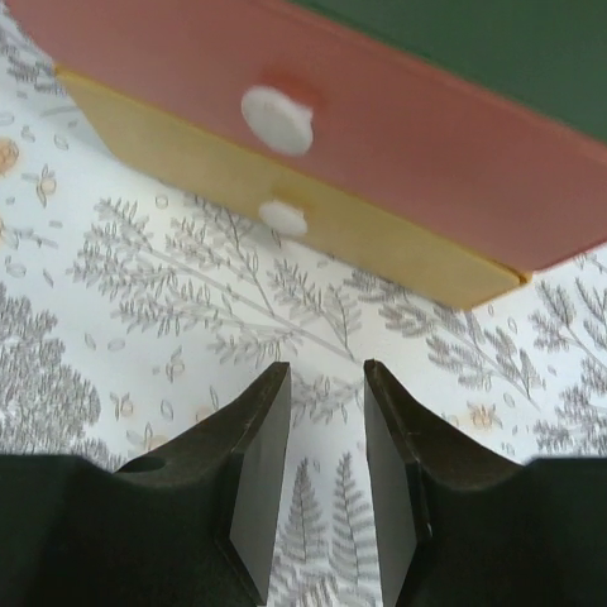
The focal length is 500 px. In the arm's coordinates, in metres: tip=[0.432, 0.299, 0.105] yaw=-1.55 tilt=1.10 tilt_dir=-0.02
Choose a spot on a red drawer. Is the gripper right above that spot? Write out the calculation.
Red drawer: pixel (410, 138)
Where the gripper would land: (312, 392)
Gap right in the picture ~ 0.019 m
Gap up in the picture ~ 0.059 m
Picture right, in the arm's axes = (cos(yaw), sin(yaw)) = (cos(-1.55), sin(-1.55)) = (0.021, -1.000)
Picture up, in the arm's axes = (-sin(yaw), cos(yaw)) = (1.000, 0.021)
Move = gap right * picture right + gap up * picture up = 0.019 * (0.021, -1.000) + 0.059 * (1.000, 0.021) = (0.059, -0.018) m
Target = tip + move = (0.432, 0.299) + (0.059, -0.018) = (0.491, 0.281) m
Distance to move = sqrt(0.059**2 + (-0.018)**2) = 0.062 m
Lined up (within 0.02 m)? 0.062 >= 0.02, so no
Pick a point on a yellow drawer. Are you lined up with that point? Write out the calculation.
Yellow drawer: pixel (162, 146)
Where the gripper would land: (312, 392)
Gap right in the picture ~ -0.064 m
Gap up in the picture ~ 0.091 m
Picture right, in the arm's axes = (cos(yaw), sin(yaw)) = (cos(-1.55), sin(-1.55)) = (0.021, -1.000)
Picture up, in the arm's axes = (-sin(yaw), cos(yaw)) = (1.000, 0.021)
Move = gap right * picture right + gap up * picture up = -0.064 * (0.021, -1.000) + 0.091 * (1.000, 0.021) = (0.090, 0.066) m
Target = tip + move = (0.432, 0.299) + (0.090, 0.066) = (0.522, 0.365) m
Distance to move = sqrt(0.090**2 + 0.066**2) = 0.112 m
Lined up (within 0.02 m)? 0.112 >= 0.02, so no
